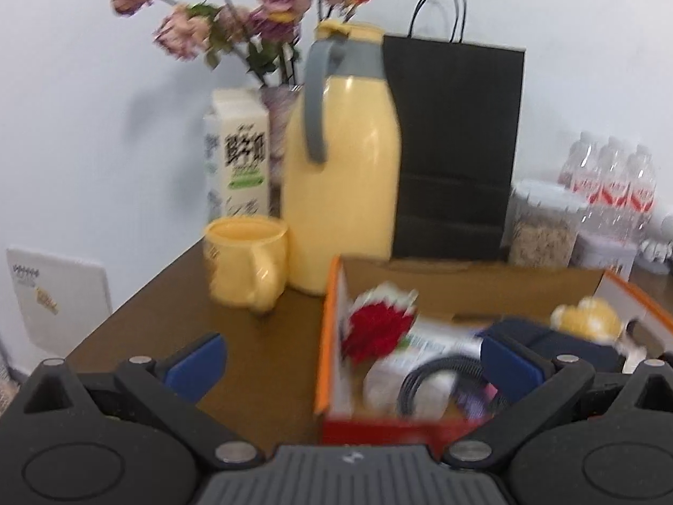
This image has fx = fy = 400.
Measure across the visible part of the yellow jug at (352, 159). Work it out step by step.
True size ≈ 13.2 cm
Opposite edges: (284, 154), (399, 163)
Apparent size = √((399 − 284)² + (163 − 154)²) = 115 px
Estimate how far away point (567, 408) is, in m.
0.074
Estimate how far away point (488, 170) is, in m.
0.542
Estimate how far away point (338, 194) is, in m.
0.430
